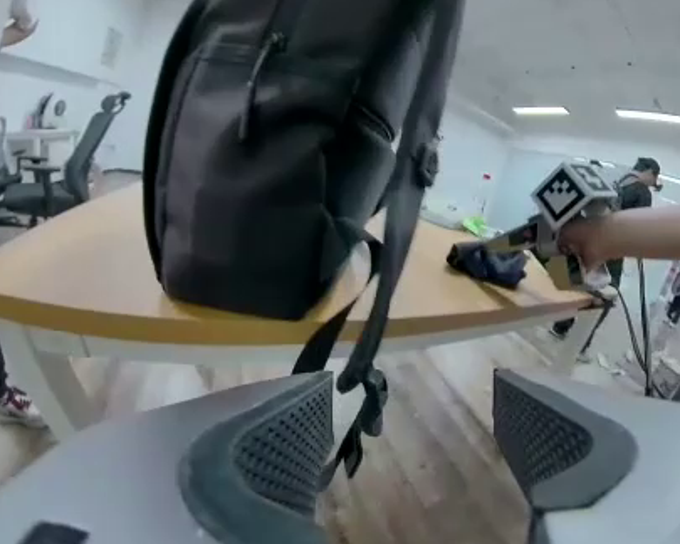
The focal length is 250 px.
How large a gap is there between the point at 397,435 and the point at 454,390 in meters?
0.423

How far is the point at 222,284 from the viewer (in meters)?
0.194

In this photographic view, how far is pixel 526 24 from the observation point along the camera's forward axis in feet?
6.378

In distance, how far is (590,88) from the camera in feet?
7.700

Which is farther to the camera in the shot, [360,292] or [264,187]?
[360,292]

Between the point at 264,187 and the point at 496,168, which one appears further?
the point at 496,168

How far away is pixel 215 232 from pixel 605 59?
16.641 feet

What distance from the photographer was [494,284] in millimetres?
365

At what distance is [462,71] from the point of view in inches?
146.56

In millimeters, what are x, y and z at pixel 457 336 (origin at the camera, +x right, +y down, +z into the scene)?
(142, 84, 289)

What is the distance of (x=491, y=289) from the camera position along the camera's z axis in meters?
0.342

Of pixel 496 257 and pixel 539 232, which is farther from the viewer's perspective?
pixel 496 257

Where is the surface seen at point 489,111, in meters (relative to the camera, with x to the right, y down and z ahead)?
(3.036, -3.513, 4.176)

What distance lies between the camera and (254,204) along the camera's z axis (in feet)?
0.574

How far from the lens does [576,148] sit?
3.297m

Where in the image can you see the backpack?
(281, 106)

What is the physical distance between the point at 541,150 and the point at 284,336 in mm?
6428

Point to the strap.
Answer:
[383, 274]

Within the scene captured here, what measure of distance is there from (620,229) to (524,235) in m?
0.132
